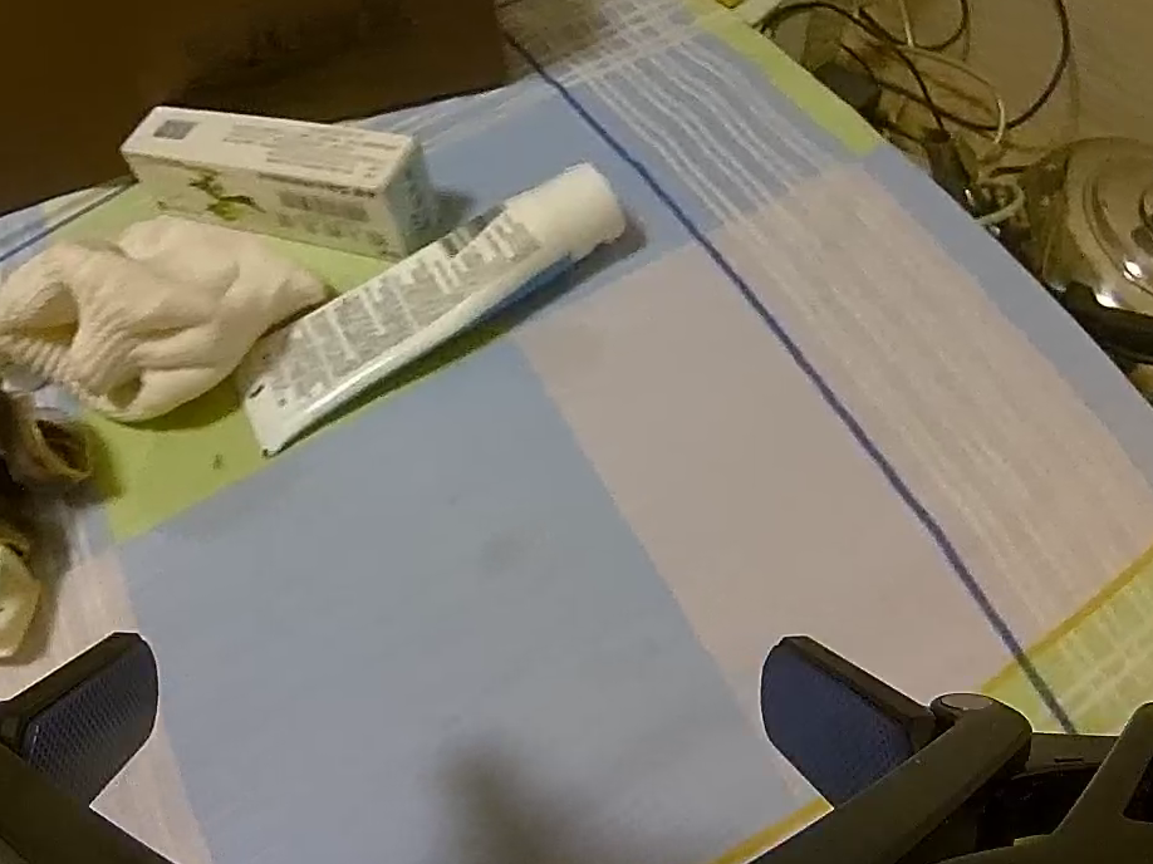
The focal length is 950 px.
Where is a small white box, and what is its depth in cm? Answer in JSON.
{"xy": [310, 182], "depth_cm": 31.6}
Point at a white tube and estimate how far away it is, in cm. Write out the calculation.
Position in the image: (346, 347)
Opposite edges: (245, 411), (607, 184)
Size in the image = √((607 − 245)² + (411 − 184)²) = 427 px
Real size ≈ 14.1 cm
Depth = focal length × real size ÷ size in the image = 950 × 14.1 ÷ 427 = 31.4 cm
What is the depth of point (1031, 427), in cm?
25.1
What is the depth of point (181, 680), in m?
0.266
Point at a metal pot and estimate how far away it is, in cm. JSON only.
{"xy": [1148, 239], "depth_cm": 44.8}
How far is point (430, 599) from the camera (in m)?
0.266
